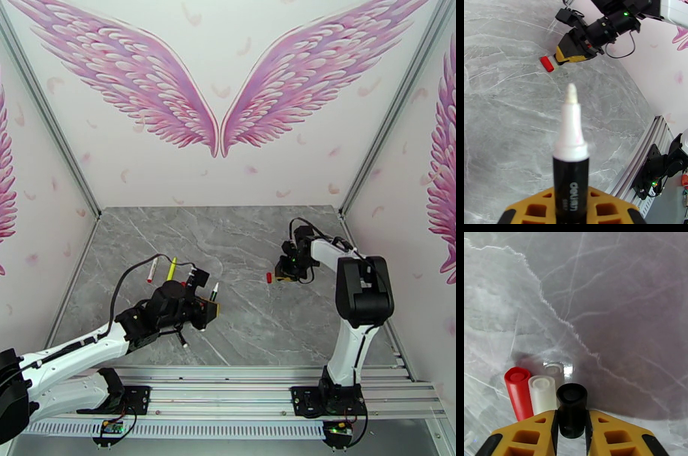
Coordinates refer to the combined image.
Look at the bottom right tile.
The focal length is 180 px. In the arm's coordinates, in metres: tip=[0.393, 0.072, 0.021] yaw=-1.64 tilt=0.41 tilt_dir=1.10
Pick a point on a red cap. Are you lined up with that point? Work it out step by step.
Red cap: at (518, 394)
Going straight down, the gripper lands at: (574, 417)
Offset right in the image: about -0.035 m
Offset up in the image: about 0.008 m
Image right, in the arm's axes = (cos(yaw), sin(yaw)) = (cos(-1.64), sin(-1.64)) = (-0.069, -0.998)
Image up, in the arm's axes = (-sin(yaw), cos(yaw)) = (0.998, -0.069)
Move = offset right * image right + offset up * image up = -0.035 * (-0.069, -0.998) + 0.008 * (0.998, -0.069) = (0.010, 0.034) m
New position = tip + move = (0.393, 0.072) + (0.010, 0.034) = (0.403, 0.106) m
Length of the move = sqrt(0.010^2 + 0.034^2) = 0.035 m
Lined up (within 0.02 m)? 0.035 >= 0.02, so no
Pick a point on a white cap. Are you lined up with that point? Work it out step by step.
White cap: at (541, 394)
Going straight down, the gripper lands at: (574, 417)
Offset right in the image: about -0.020 m
Offset up in the image: about 0.012 m
Image right, in the arm's axes = (cos(yaw), sin(yaw)) = (cos(-1.64), sin(-1.64)) = (-0.069, -0.998)
Image up, in the arm's axes = (-sin(yaw), cos(yaw)) = (0.998, -0.069)
Move = offset right * image right + offset up * image up = -0.020 * (-0.069, -0.998) + 0.012 * (0.998, -0.069) = (0.013, 0.019) m
New position = tip + move = (0.393, 0.072) + (0.013, 0.019) = (0.406, 0.091) m
Length of the move = sqrt(0.013^2 + 0.019^2) = 0.023 m
Lined up (within 0.02 m)? 0.023 >= 0.02, so no
